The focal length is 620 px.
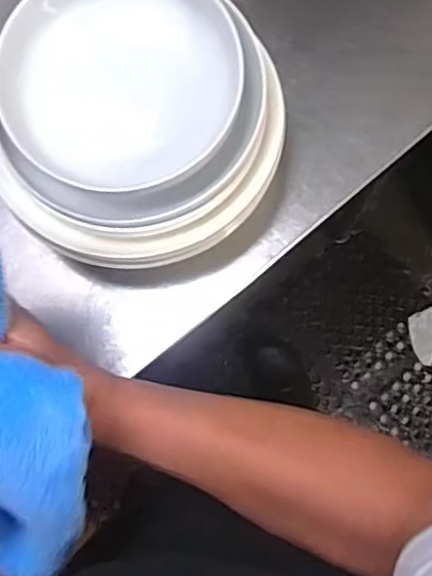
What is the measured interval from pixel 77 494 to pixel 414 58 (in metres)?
0.507

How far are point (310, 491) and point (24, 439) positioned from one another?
173 millimetres

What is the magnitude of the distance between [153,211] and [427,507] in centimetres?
29.4

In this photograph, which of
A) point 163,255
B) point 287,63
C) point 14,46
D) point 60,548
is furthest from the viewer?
point 287,63

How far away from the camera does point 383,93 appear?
59.0 centimetres

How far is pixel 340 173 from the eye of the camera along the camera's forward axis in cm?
58.6

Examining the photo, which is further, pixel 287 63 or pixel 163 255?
pixel 287 63

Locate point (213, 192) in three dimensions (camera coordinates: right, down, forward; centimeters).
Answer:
(-0.2, -8.1, 51.3)

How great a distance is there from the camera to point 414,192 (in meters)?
1.385

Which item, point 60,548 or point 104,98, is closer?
point 60,548

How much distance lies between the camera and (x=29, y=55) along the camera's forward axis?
1.576 ft

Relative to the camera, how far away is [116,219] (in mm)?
508

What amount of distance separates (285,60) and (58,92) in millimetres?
231

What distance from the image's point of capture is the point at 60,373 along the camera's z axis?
311mm

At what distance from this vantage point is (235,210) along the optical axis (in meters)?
0.526

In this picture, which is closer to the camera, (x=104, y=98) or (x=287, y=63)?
(x=104, y=98)

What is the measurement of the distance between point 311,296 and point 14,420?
1128 mm

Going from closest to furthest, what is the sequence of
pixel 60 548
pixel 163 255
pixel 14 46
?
pixel 60 548, pixel 14 46, pixel 163 255

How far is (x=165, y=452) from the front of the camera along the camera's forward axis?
0.383 m

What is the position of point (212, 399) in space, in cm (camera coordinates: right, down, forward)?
(-0.2, 6.6, 38.6)

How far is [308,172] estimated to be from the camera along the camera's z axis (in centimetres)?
58.7

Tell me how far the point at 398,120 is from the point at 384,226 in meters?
0.890

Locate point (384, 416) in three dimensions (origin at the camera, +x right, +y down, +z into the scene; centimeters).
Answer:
(36.6, 27.2, 136.6)
